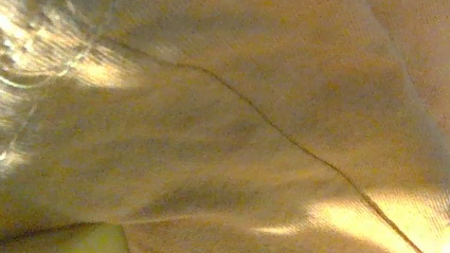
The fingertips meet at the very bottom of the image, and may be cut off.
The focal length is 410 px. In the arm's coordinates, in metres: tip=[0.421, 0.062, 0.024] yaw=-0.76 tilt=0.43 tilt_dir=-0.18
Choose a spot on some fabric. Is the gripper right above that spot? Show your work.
Fabric: at (169, 62)
Spot straight below the gripper: (263, 221)
Error right in the image ≈ -0.021 m
Error up in the image ≈ 0.041 m
Image right, in the arm's axes = (cos(yaw), sin(yaw)) = (cos(-0.76), sin(-0.76)) = (0.725, -0.689)
Image up, in the arm's axes = (-sin(yaw), cos(yaw)) = (0.689, 0.725)
Move = error right * image right + error up * image up = -0.021 * (0.725, -0.689) + 0.041 * (0.689, 0.725) = (0.013, 0.044) m
Target = tip + move = (0.421, 0.062) + (0.013, 0.044) = (0.434, 0.106) m
Length of the move = sqrt(0.013^2 + 0.044^2) = 0.046 m
Lined up (within 0.02 m)? 0.046 >= 0.02, so no
